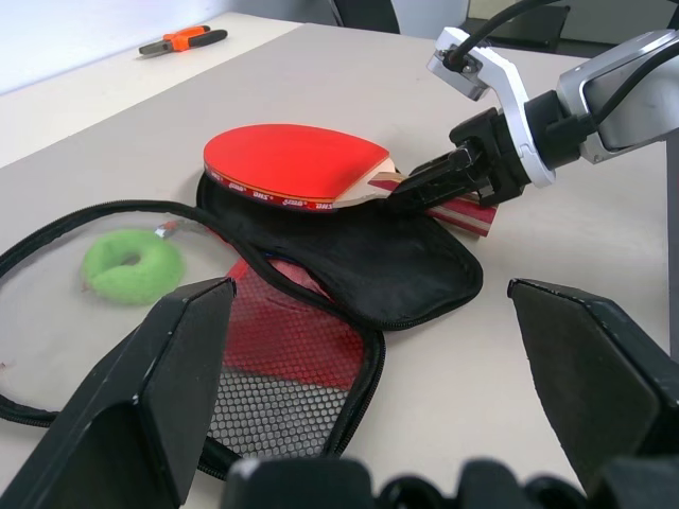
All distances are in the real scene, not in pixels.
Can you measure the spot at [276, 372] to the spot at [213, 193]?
~180 millimeters
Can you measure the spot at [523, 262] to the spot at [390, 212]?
~108 millimeters
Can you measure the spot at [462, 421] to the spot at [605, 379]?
~173 millimeters
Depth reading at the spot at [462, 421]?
~224 millimeters
